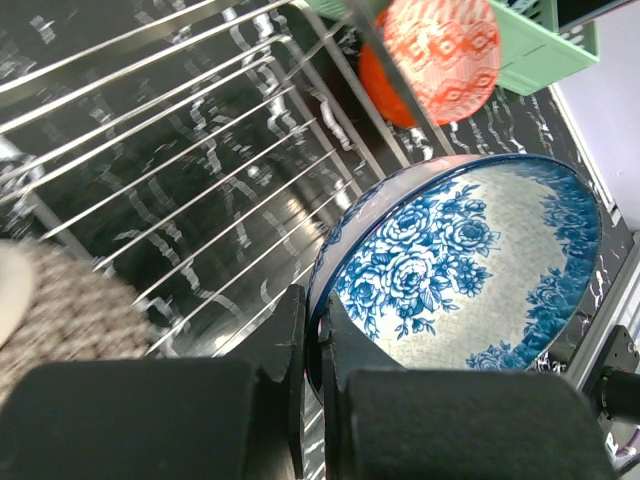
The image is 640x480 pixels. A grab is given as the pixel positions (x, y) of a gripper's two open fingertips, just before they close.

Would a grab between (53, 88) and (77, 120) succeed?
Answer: Yes

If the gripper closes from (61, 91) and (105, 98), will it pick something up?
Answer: No

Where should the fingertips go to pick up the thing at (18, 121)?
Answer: [[70, 78], [96, 110]]

